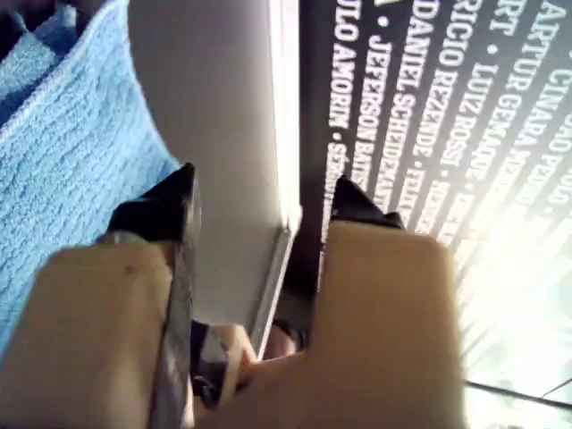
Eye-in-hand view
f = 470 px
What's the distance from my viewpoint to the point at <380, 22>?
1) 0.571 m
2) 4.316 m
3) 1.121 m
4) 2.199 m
1)
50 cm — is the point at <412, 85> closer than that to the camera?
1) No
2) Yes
1)
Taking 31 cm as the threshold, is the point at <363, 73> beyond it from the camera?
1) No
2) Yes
2)
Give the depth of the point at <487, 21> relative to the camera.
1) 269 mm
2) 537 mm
2)
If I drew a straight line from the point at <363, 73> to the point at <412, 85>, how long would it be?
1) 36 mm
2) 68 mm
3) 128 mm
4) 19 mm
2)
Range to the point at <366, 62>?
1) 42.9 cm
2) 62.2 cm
2)
